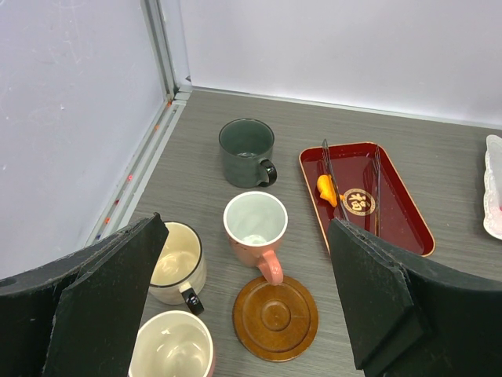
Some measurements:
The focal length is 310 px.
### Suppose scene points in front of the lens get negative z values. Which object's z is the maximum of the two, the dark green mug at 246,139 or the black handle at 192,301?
The black handle.

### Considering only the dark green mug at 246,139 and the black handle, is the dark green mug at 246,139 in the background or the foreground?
The background.

